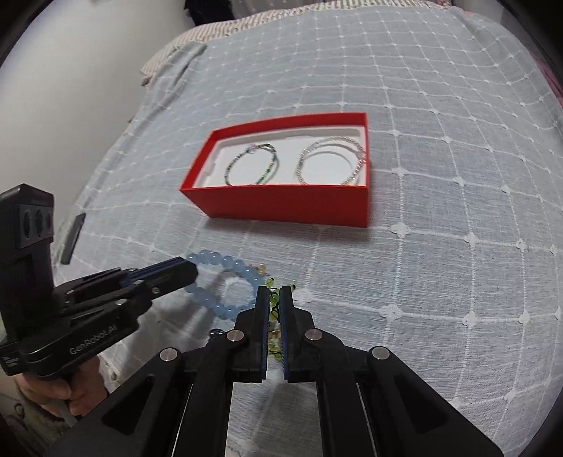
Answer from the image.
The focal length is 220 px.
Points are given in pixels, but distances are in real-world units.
d(point (297, 250), point (260, 101)): 32.1 centimeters
depth reading for point (260, 101): 35.6 centimeters
depth of point (165, 115): 56.1 centimeters
